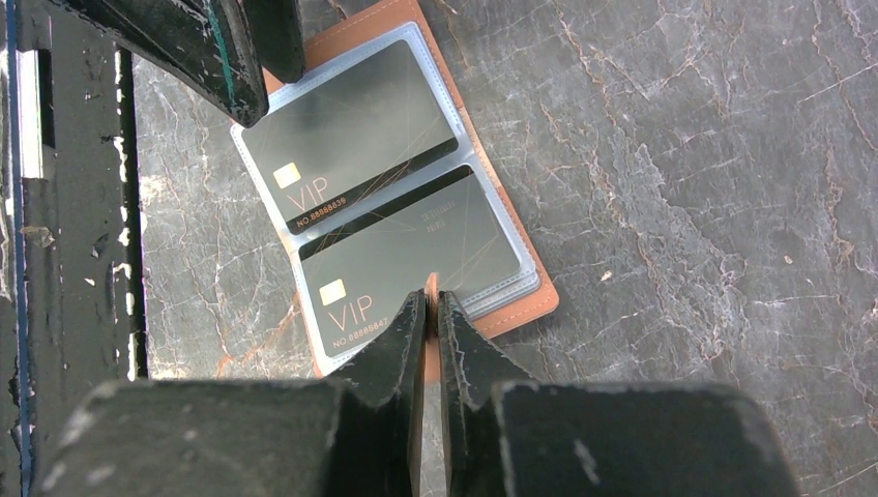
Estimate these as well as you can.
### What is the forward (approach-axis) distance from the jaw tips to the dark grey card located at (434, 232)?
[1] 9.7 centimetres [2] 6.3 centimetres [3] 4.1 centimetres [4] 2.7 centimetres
3

